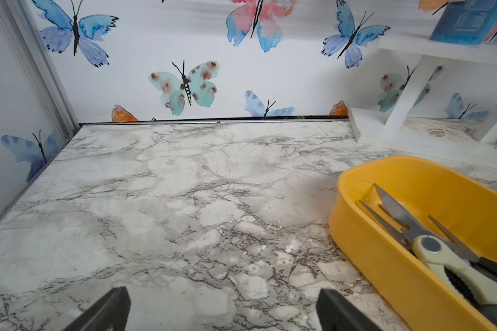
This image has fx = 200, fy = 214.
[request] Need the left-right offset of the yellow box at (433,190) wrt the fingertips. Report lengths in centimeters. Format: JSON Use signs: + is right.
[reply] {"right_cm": 26.2}
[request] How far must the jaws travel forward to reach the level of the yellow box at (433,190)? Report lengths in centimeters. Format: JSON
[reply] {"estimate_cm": 15.8}
